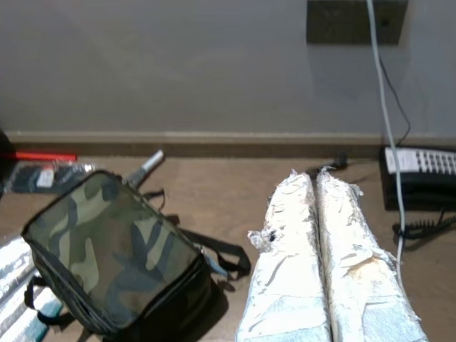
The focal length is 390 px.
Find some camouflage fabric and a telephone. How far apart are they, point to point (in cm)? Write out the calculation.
Camouflage fabric: pixel (124, 251), depth ~ 68.6 cm
Telephone: pixel (440, 186), depth ~ 88.5 cm
Gap in the image plane ~ 64.8 cm
Depth gap = 88.5 - 68.6 = 19.9 cm
Distance = sqrt(gap in the image plane**2 + depth gap**2) = sqrt(64.8**2 + 19.9**2) = 67.8 cm
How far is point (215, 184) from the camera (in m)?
0.989
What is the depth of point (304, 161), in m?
1.020
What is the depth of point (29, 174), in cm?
101.9
